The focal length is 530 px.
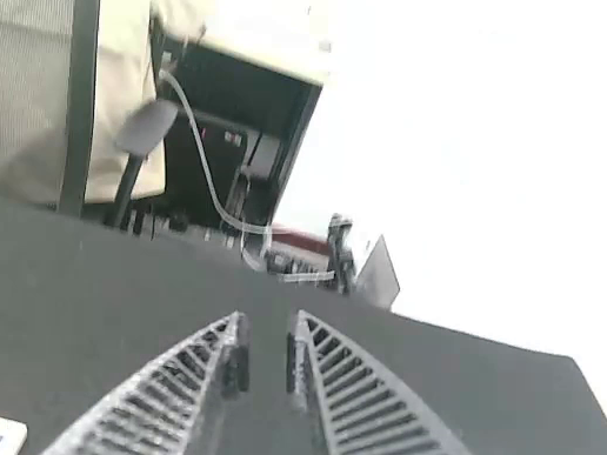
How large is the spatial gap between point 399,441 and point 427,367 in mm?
475

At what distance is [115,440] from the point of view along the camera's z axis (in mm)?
87

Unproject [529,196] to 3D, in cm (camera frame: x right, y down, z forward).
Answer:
(85.0, -11.5, 205.1)

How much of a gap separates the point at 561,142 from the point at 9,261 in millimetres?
1935

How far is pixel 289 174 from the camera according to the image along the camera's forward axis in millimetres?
2137

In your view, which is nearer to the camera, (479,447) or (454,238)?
(479,447)

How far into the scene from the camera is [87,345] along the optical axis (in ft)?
1.407

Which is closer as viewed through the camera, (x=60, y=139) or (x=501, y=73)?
(x=60, y=139)

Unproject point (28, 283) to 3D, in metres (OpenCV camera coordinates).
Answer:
(-0.242, 0.050, 0.463)

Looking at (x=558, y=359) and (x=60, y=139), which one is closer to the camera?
(x=558, y=359)

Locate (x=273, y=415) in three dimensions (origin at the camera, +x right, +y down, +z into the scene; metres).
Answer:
(-0.024, 0.151, 0.427)

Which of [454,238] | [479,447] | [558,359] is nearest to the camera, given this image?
[479,447]

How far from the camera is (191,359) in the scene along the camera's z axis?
0.354 feet

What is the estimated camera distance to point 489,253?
2.104 meters

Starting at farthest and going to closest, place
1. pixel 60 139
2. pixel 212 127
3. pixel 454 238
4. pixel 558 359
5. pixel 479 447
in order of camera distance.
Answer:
pixel 454 238 > pixel 212 127 > pixel 60 139 > pixel 558 359 > pixel 479 447

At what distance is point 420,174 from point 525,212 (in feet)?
1.357

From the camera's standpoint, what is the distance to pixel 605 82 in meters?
1.874

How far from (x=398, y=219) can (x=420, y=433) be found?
2201 mm

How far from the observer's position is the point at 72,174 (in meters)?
0.950

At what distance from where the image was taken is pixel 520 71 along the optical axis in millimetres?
1932

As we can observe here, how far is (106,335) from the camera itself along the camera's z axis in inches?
17.43

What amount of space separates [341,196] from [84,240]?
1790 mm

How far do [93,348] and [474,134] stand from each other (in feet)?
6.111
